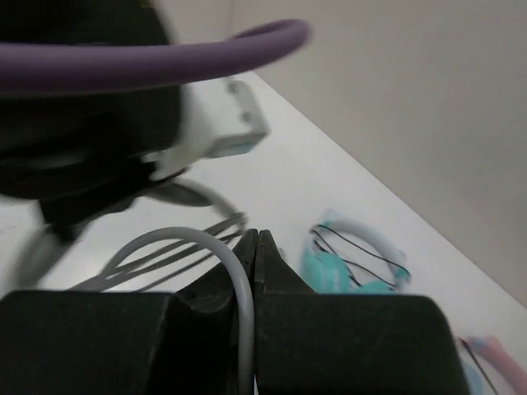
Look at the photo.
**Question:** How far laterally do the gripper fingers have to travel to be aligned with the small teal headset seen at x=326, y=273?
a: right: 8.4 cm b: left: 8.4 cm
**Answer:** a: right: 8.4 cm

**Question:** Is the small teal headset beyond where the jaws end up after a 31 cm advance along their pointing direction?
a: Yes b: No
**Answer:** b: No

